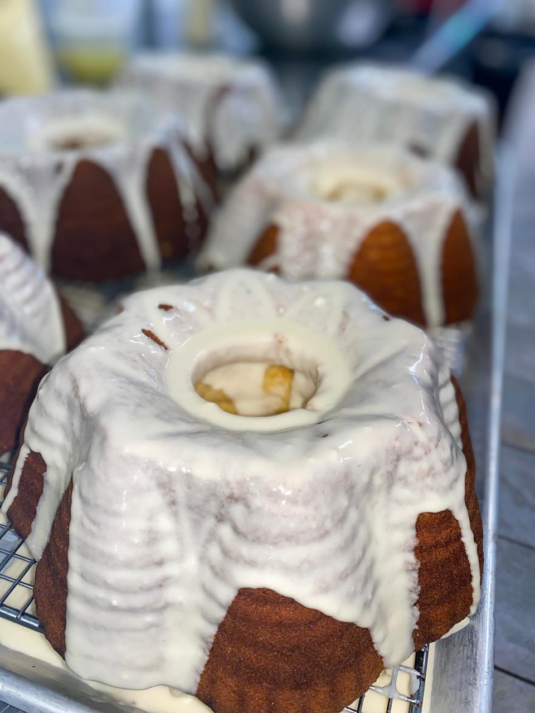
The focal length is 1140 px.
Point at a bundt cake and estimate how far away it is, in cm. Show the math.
Location: (354, 226)
Edges: (228, 198), (474, 254)
Apparent span = √((474 - 228)² + (254 - 198)²) = 252 px
Actual span ≈ 23.5 cm
Distance = focal length × actual span / apparent span = 1140 × 23.5 / 252 = 106.3 cm
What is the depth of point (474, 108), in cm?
130.3
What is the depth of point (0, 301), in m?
0.87
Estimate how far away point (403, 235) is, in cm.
103.2
